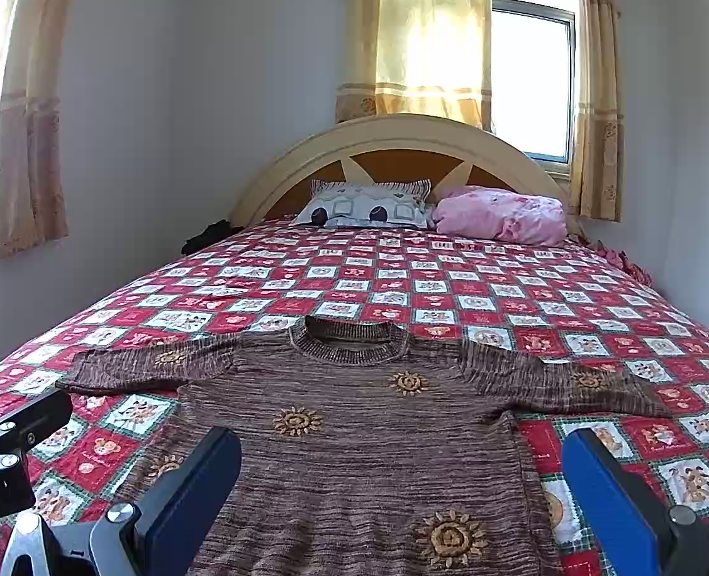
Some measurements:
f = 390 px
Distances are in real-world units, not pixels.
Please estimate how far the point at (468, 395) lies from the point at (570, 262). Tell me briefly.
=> Roughly 1.02m.
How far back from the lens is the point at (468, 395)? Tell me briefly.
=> Maybe 0.41m.
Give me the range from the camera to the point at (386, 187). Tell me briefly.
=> The camera is 1.73m from the point at (386, 187).
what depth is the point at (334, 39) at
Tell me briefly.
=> 1.75m or so.
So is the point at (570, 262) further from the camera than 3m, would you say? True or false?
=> false
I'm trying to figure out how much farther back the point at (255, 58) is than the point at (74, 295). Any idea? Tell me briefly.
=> by 0.46m
